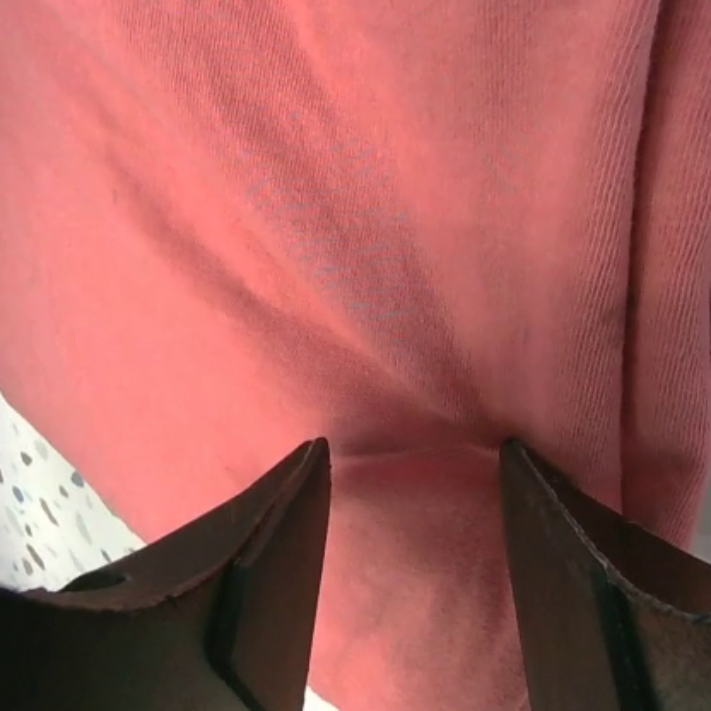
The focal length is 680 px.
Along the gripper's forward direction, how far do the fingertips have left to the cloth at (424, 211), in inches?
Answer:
0.8 inches.
